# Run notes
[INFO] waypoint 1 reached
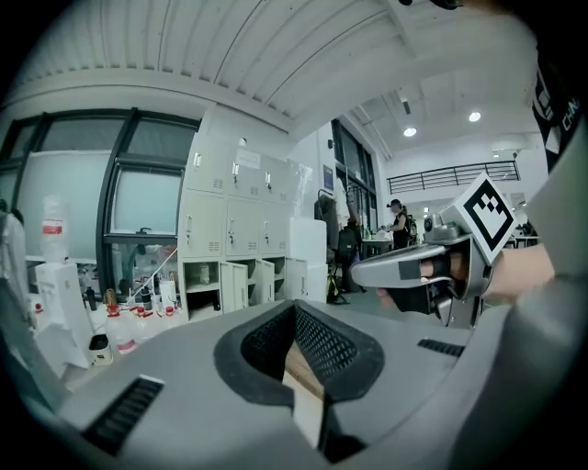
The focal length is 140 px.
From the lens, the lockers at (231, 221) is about 98.9 centimetres away.
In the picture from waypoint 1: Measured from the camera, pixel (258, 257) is 113.0 centimetres away.
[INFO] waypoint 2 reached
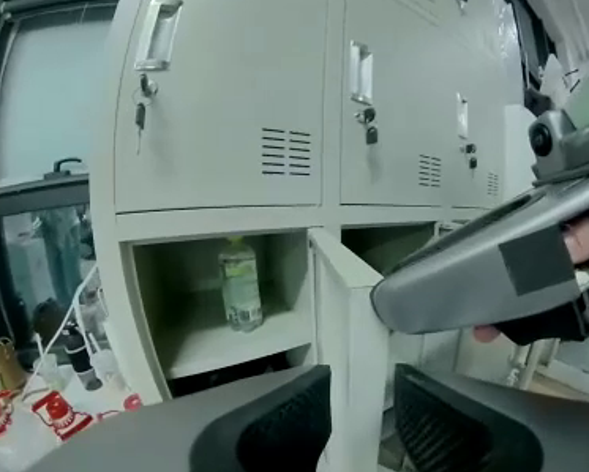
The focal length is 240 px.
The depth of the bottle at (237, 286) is 45.9 centimetres.
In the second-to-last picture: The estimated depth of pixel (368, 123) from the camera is 400.4 centimetres.
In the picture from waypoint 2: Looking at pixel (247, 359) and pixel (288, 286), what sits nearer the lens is pixel (247, 359).
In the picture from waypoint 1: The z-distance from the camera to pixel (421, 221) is 489.8 centimetres.
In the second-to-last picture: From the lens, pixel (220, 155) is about 92.3 centimetres away.
